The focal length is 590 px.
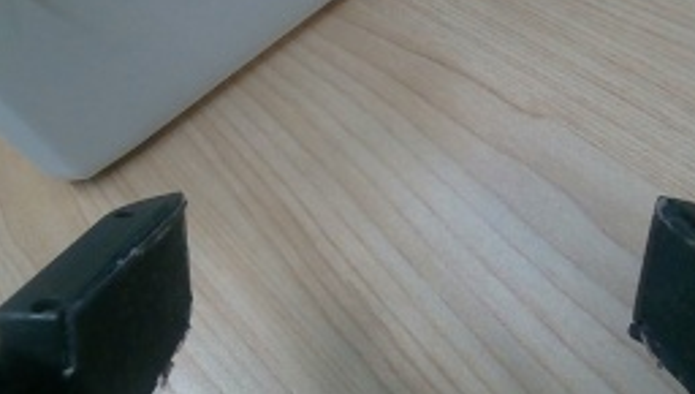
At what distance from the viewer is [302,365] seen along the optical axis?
0.143 metres

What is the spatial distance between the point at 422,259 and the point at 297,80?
82mm

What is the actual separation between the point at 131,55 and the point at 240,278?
0.235 ft

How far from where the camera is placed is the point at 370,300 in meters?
0.149

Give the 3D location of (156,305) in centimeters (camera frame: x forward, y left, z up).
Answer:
(8.7, 2.8, -1.6)

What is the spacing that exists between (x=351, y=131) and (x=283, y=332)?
0.066 m

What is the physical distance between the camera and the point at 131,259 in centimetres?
7.9

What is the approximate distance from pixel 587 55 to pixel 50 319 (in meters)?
0.166

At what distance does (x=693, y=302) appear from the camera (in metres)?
0.083

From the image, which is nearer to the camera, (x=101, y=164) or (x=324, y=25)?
(x=101, y=164)

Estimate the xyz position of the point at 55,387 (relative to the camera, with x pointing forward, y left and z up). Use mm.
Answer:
(67, 33, -22)

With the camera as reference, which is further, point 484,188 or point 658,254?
point 484,188

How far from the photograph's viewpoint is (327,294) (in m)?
0.153

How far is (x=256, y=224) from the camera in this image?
0.558 feet

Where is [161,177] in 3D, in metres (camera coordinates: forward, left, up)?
(0.188, 0.059, 0.006)

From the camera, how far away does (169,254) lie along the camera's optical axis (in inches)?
3.60

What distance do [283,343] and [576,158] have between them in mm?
92

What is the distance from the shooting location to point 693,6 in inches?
7.14

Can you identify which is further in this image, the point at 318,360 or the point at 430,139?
the point at 430,139

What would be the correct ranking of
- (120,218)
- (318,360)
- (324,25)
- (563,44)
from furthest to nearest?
1. (324,25)
2. (563,44)
3. (318,360)
4. (120,218)

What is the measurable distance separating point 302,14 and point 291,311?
0.351ft

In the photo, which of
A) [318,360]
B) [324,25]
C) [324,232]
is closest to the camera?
[318,360]

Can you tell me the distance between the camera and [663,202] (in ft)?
0.300
